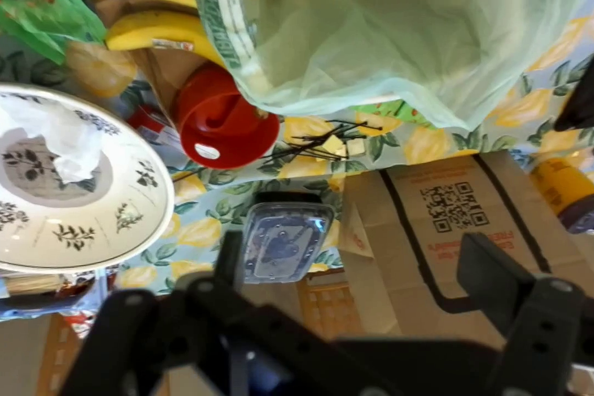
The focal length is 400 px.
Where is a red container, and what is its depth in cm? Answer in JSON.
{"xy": [227, 121], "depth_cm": 54.0}
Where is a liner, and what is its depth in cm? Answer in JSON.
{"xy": [392, 55], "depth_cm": 27.8}
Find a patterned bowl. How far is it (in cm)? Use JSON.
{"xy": [139, 181], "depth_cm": 57.7}
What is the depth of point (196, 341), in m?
0.116
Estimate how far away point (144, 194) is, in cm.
58.6
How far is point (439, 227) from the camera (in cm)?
60.6
